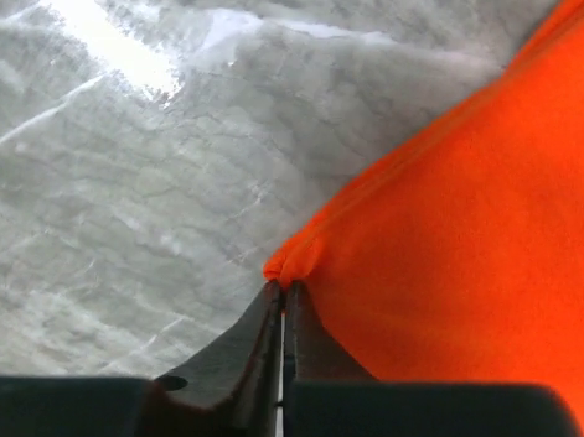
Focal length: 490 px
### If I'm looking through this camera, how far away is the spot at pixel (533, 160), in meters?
0.129

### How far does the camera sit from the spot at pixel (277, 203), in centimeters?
14.0

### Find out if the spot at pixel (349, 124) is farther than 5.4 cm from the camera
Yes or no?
Yes.

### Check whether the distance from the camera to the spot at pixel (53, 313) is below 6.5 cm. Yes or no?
No.

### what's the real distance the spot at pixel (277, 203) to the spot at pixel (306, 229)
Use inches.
0.5

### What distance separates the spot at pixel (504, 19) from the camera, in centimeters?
11.8

